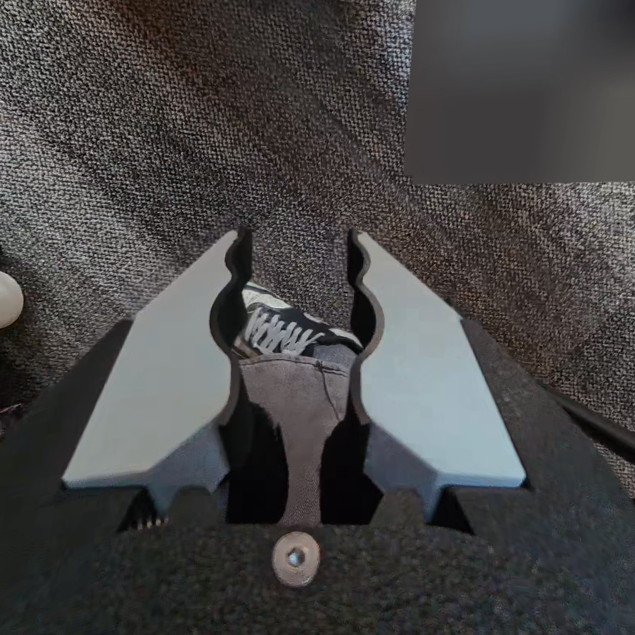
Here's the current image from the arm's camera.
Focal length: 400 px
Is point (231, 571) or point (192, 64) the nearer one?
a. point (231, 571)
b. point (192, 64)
a
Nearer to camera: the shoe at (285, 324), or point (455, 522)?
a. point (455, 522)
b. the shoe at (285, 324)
a
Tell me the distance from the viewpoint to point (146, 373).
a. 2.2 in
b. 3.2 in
b
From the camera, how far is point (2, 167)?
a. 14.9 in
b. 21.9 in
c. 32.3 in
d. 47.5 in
b
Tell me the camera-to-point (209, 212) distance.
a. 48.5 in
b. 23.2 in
b
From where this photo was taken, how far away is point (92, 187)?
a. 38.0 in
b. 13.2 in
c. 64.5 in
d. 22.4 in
d
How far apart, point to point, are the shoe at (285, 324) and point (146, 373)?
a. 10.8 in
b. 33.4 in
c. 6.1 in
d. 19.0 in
a
